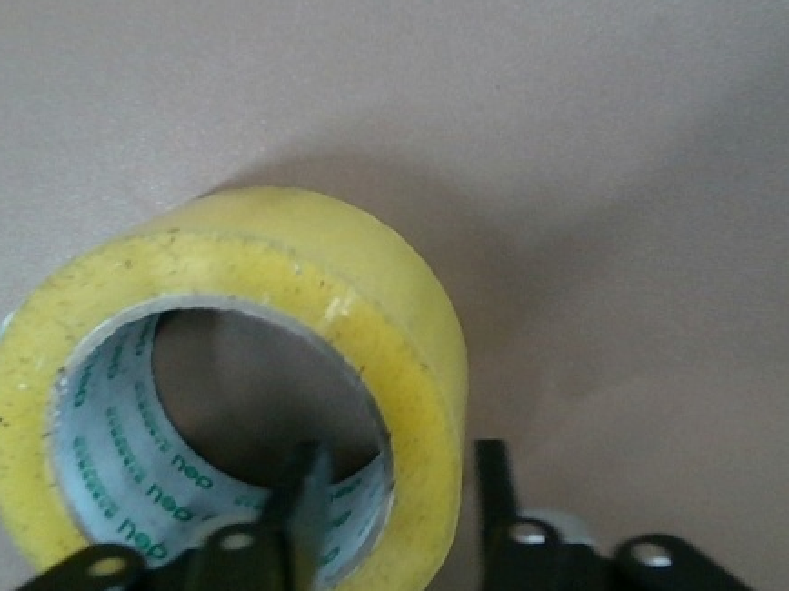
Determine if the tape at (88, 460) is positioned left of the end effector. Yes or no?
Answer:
Yes.
